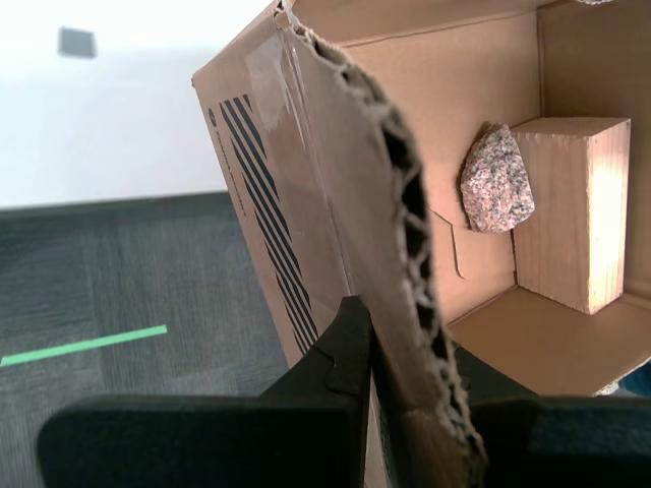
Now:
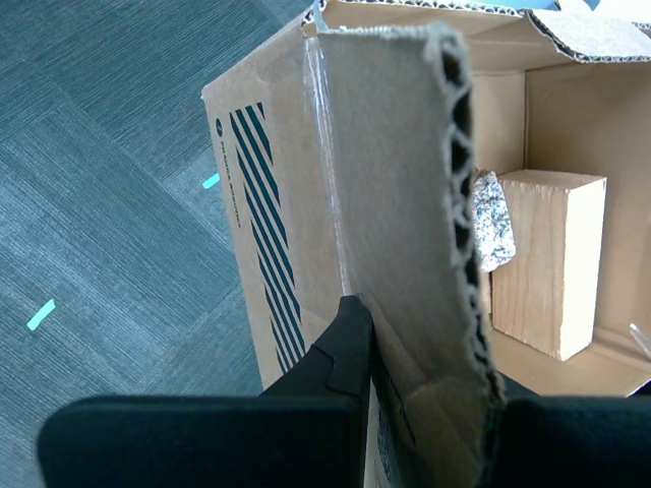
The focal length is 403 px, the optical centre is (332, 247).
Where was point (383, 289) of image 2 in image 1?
moved
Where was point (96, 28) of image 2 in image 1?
out of view
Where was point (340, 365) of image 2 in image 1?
on the gripper
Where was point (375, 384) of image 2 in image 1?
on the gripper
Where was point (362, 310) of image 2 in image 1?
on the gripper
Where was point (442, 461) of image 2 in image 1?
on the gripper
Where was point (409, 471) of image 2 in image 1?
on the gripper
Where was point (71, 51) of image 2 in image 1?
out of view
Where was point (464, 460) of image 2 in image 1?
on the gripper
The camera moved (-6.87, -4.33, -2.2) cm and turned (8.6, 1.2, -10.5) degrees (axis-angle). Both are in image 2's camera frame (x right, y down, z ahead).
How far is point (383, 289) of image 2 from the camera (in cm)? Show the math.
In image 1: it moved, so can't triangulate
Estimated depth ≈ 8.5 cm
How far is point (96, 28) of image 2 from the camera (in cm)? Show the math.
In image 1: out of view, so can't triangulate
Estimated depth ≈ 38.2 cm
